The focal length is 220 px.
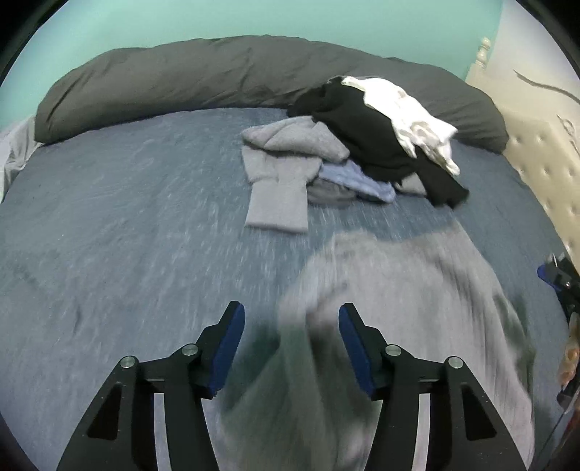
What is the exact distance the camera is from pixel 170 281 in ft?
0.724

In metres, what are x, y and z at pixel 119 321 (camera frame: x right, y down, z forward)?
(-0.189, 0.083, 0.183)

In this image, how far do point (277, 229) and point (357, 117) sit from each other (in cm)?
22.7

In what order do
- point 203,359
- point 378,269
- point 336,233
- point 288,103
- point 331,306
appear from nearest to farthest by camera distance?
1. point 203,359
2. point 331,306
3. point 378,269
4. point 336,233
5. point 288,103

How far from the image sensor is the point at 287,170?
1.049ft

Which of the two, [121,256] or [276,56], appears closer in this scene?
[121,256]

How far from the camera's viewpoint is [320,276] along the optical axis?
0.235m

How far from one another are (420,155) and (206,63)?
0.523 metres

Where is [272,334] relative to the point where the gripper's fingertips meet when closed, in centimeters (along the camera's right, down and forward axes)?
(-1.8, 5.2, 7.7)

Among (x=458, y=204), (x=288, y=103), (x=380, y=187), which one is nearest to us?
(x=380, y=187)

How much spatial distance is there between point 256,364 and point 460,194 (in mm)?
499

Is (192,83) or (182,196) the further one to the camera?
(192,83)

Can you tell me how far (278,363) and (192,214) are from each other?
209 millimetres

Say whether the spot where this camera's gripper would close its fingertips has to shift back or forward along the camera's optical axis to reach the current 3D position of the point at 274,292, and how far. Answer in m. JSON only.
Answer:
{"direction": "forward", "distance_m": 0.103}

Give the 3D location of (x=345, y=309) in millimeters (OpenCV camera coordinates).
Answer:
(27, 31, 106)

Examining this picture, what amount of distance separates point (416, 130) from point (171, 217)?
43.9cm

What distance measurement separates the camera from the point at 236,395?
0.555 feet

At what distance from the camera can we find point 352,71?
0.468m

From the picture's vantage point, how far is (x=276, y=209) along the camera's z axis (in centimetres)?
28.4

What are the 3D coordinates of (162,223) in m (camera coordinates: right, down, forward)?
(-0.169, -0.030, 0.259)

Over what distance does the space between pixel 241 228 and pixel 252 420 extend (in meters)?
0.216

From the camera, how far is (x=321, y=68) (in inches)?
17.76

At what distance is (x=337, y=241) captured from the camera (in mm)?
264

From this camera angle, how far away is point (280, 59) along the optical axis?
42.4cm

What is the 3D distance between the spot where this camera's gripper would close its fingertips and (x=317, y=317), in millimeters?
95

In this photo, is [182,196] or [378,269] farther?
[182,196]

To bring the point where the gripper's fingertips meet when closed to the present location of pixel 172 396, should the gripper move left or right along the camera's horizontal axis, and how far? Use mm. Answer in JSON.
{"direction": "left", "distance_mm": 37}
